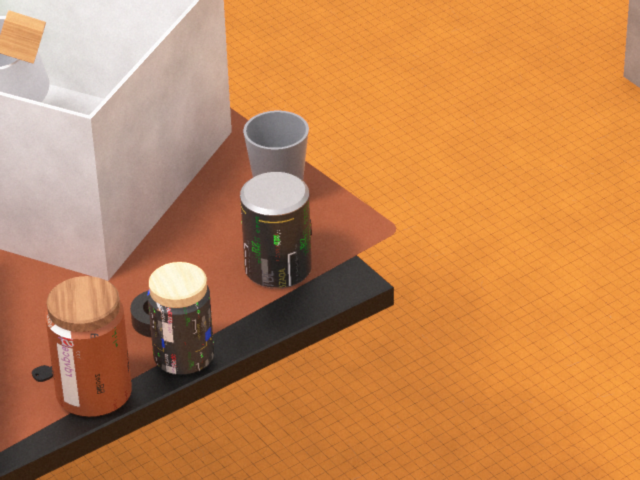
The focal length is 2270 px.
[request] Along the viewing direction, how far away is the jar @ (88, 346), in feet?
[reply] In this image, the depth of the jar @ (88, 346) is roughly 7.4 ft.
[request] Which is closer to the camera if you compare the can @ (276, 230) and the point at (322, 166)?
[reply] From the camera's viewpoint, the closer of the can @ (276, 230) and the point at (322, 166) is the can @ (276, 230).
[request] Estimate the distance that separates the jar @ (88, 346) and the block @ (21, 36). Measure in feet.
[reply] Taking depth into account, the jar @ (88, 346) and the block @ (21, 36) are 1.4 ft apart.
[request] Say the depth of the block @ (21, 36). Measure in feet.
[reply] Seen from the camera, the block @ (21, 36) lies at a depth of 8.3 ft.
